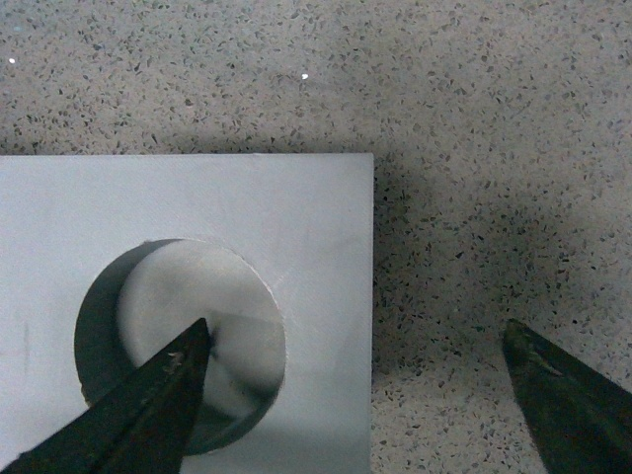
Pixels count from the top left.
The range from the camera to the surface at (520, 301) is 16.1 centimetres.
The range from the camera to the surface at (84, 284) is 9.3 centimetres.
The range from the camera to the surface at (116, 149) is 16.9 centimetres.
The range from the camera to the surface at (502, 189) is 16.1 centimetres.
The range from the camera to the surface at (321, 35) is 16.4 centimetres.
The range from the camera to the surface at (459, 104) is 16.1 centimetres.
